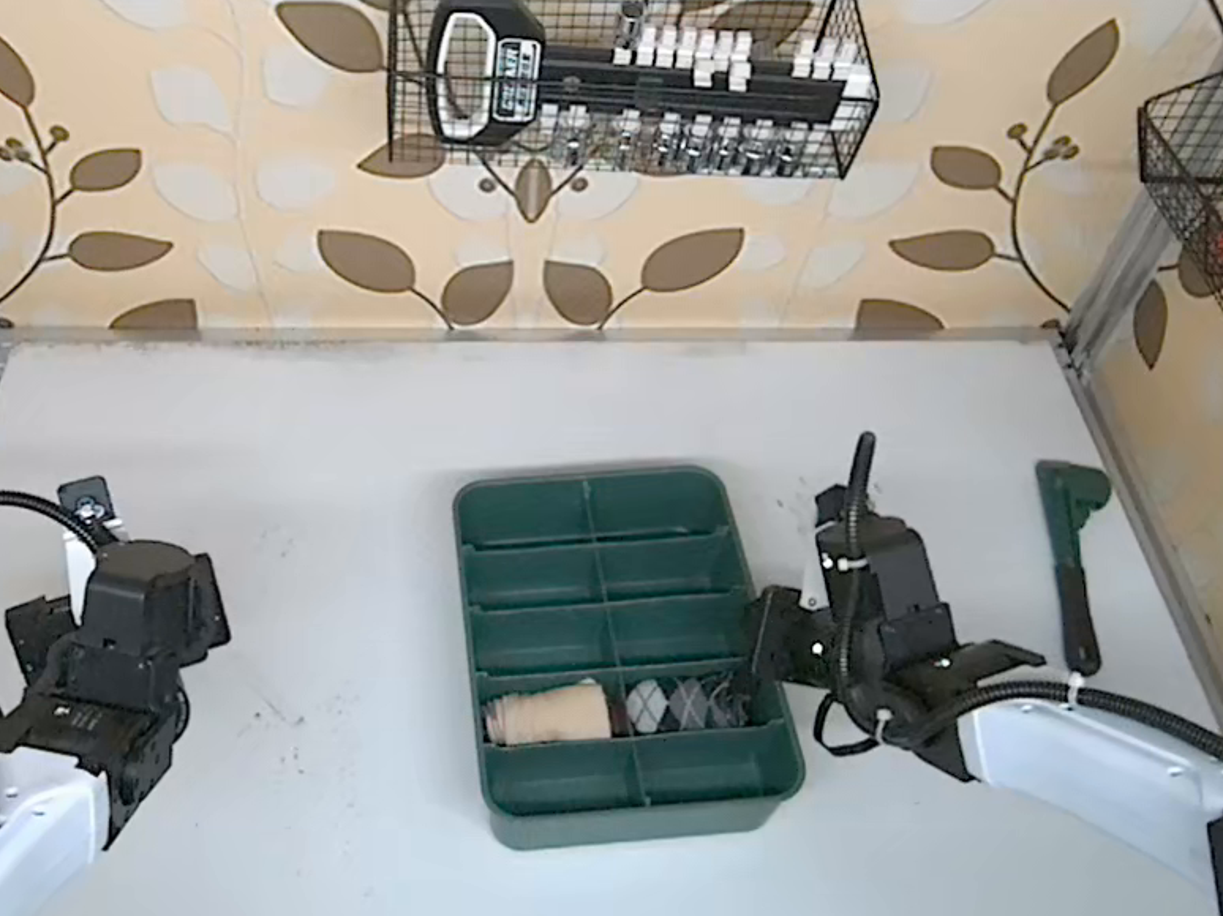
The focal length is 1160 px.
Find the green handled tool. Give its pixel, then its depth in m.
(1067, 493), 1.081 m
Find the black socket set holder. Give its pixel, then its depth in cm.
(493, 70), 84.9 cm
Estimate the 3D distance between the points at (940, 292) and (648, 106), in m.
0.508
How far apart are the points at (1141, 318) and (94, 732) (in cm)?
109.6
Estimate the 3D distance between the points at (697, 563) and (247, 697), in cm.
40.4
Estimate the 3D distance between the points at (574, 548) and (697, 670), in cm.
14.6
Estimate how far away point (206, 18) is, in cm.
98.9
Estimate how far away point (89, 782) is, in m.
0.584
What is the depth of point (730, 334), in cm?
123.7
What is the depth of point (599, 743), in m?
0.875
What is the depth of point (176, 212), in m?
1.147
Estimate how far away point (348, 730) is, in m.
0.947
